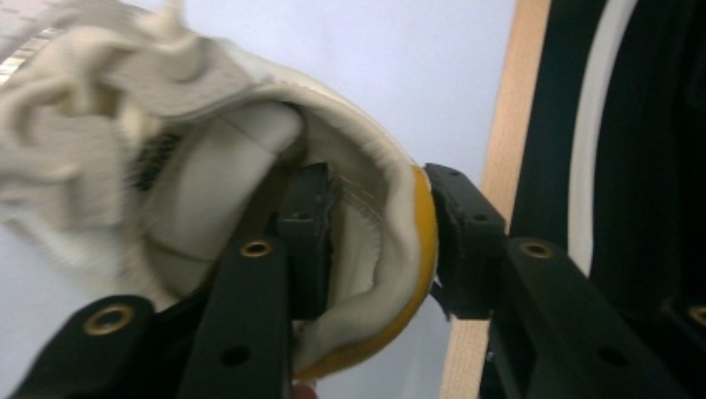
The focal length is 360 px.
distance from pixel column 628, row 250 to the shoe at pixel column 207, row 157 ... 10 inches.
shallower of pixel column 628, row 250 and the shoe at pixel column 207, row 157 ... The shoe at pixel column 207, row 157.
pixel column 7, row 265 z distance from camera ... 5 inches.
